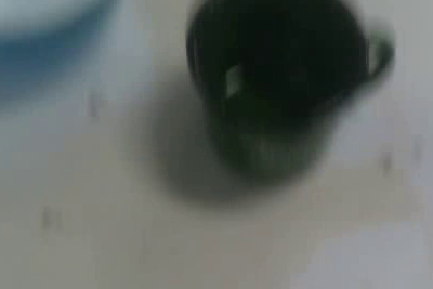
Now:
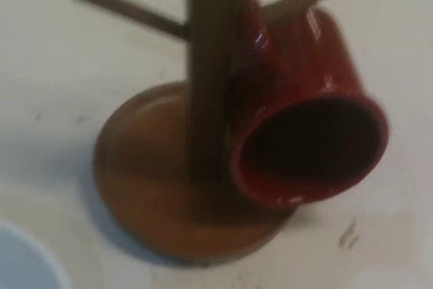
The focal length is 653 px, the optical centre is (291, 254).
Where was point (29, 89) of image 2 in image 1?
out of view
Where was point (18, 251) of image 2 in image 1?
out of view
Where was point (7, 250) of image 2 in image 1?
out of view
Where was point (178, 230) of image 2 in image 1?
out of view
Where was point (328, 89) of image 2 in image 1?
out of view
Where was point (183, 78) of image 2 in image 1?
out of view
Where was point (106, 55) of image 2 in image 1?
out of view
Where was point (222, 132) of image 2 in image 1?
out of view
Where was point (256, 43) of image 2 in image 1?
out of view
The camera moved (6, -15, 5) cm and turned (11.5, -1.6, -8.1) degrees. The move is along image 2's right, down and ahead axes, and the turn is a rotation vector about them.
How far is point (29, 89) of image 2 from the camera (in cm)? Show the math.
Same point in image 1: out of view, so can't triangulate
Depth ≈ 49.0 cm
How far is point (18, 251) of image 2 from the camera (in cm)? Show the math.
Same point in image 1: out of view, so can't triangulate
Depth ≈ 36.7 cm
